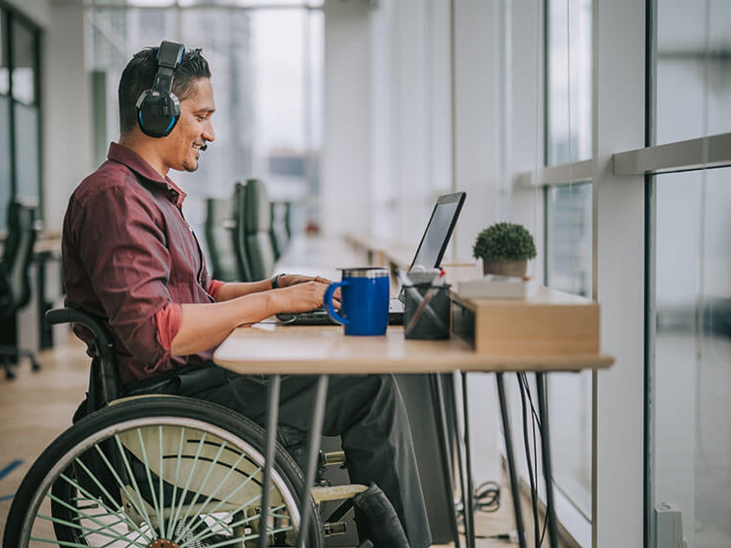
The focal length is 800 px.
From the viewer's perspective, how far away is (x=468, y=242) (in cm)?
314

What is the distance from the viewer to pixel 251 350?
1.33 m

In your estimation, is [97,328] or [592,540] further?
[592,540]

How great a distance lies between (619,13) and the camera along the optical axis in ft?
5.88

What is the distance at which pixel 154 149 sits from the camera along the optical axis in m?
1.77

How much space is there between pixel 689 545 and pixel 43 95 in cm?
882

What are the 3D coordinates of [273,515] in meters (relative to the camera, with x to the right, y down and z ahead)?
(-0.17, 0.44, 1.48)

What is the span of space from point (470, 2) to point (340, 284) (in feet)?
6.89

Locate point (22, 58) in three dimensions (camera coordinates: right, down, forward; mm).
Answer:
(-3566, -2246, 8425)

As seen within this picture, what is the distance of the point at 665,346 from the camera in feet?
6.06

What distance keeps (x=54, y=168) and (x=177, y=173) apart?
4.48ft

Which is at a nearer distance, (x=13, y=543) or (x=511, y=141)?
(x=13, y=543)

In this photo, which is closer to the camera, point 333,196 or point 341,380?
point 341,380

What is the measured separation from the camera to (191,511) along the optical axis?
1534 millimetres

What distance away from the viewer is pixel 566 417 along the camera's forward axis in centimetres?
373

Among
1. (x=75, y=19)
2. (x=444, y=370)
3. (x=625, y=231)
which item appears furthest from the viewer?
(x=75, y=19)

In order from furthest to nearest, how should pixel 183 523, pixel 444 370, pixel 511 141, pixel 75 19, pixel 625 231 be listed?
pixel 75 19 > pixel 511 141 > pixel 625 231 > pixel 183 523 > pixel 444 370

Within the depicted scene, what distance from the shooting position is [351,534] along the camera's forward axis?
1.92m

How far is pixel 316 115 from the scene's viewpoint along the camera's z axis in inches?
383

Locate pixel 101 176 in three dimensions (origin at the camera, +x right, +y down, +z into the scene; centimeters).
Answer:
(-52, -19, 160)

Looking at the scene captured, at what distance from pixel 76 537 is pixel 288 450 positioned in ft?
1.51

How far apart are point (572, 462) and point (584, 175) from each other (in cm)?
161

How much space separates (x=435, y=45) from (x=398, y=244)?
1.40 metres
